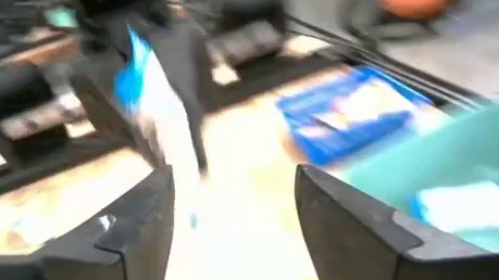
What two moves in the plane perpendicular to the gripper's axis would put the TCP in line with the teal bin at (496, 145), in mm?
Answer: Move 267 millimeters right and 84 millimeters down.
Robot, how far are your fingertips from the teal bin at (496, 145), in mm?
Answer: The fingertips are 353 millimeters from the teal bin.
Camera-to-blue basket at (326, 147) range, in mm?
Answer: 414 millimeters, roughly.
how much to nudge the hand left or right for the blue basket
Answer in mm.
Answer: That's 125 millimeters right.
